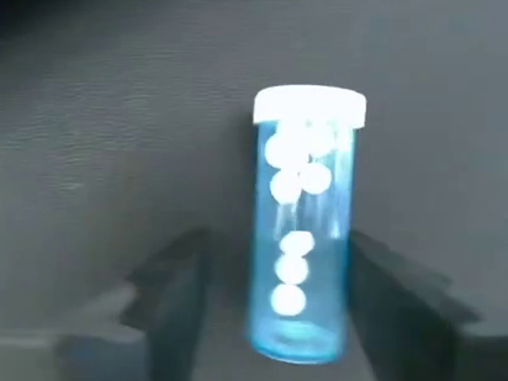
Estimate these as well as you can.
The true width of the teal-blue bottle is 22mm.
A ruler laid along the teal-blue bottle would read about 60mm.
